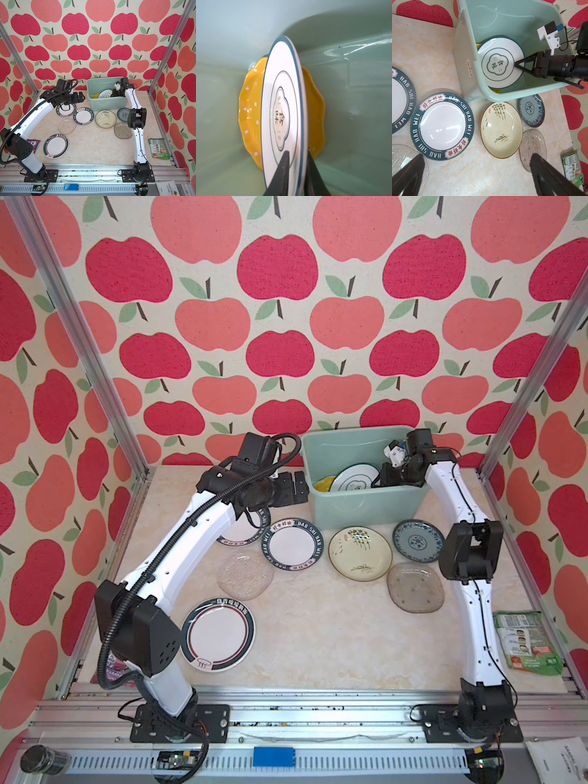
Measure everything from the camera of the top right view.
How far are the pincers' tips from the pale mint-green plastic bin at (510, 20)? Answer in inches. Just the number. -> 15
